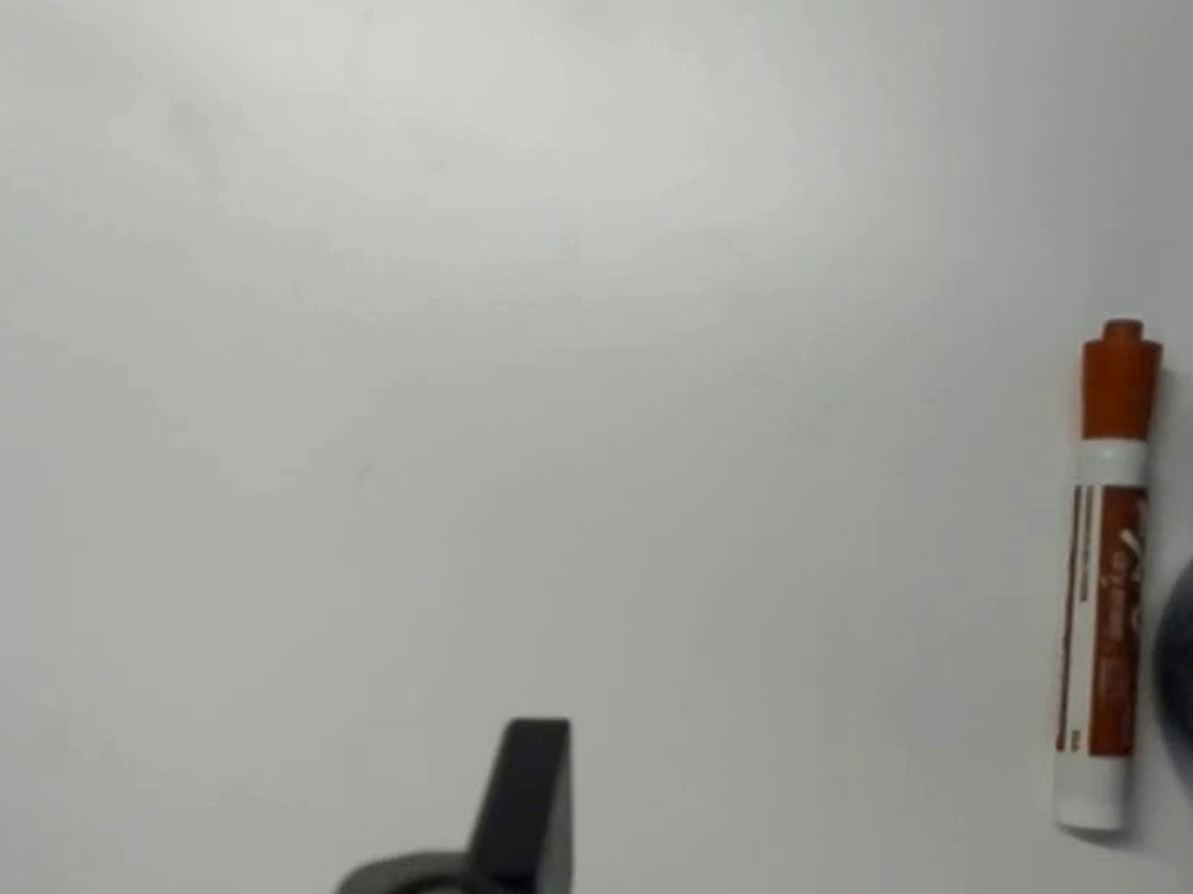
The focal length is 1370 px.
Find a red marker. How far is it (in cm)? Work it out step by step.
Location: (1106, 612)
Endpoints: (1089, 837), (1124, 320)
Apparent span = √((1124 − 1089)² + (837 − 320)²) = 518 px
True span ≈ 12.4 cm
Depth = focal length × true span / apparent span = 1370 × 12.4 / 518 = 32.8 cm
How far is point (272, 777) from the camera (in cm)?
37.6
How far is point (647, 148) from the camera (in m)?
0.351
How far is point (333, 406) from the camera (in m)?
0.369
